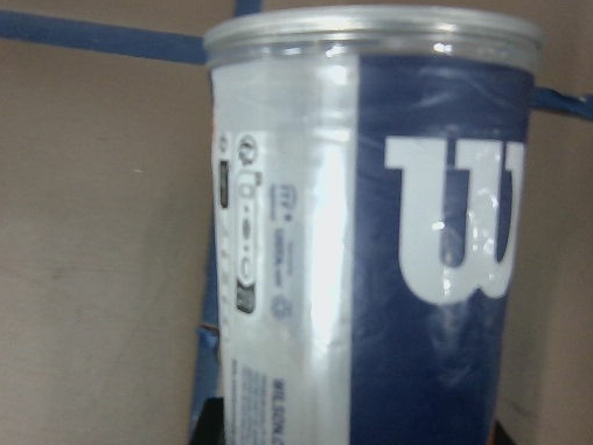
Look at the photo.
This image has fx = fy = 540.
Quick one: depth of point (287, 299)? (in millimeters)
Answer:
about 107 mm
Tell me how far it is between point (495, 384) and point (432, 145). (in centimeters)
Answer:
about 5.7 cm
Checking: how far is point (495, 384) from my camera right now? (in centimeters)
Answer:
about 11.8 cm
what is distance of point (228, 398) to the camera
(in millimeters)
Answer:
about 121 mm
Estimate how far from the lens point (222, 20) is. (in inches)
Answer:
about 7.9 in
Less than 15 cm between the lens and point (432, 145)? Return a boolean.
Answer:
true
